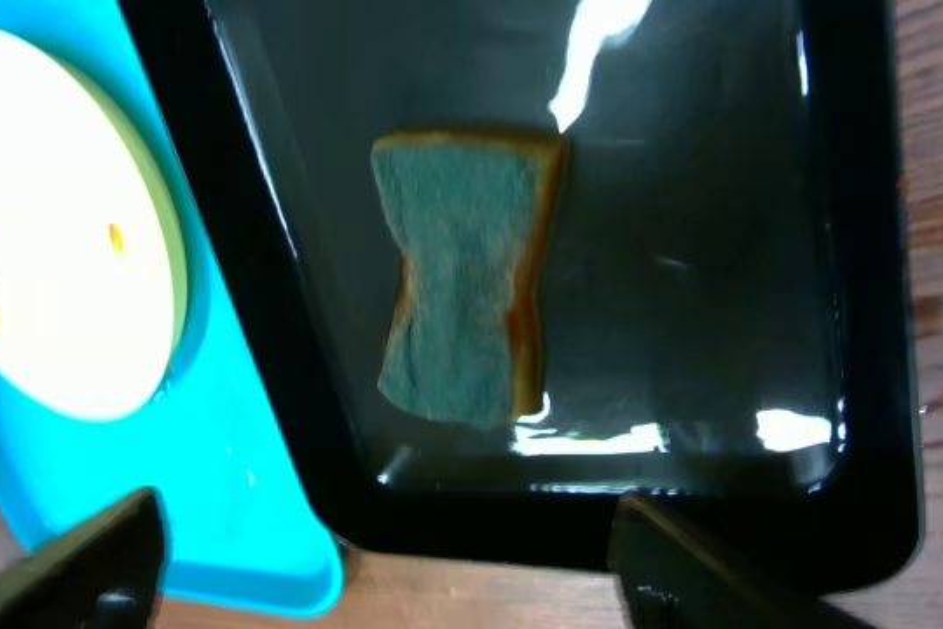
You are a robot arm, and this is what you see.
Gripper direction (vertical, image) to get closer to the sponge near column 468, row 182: up.
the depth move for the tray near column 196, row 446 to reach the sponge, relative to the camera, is closer
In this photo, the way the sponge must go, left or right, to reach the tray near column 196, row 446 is left.
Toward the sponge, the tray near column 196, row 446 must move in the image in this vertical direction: up.
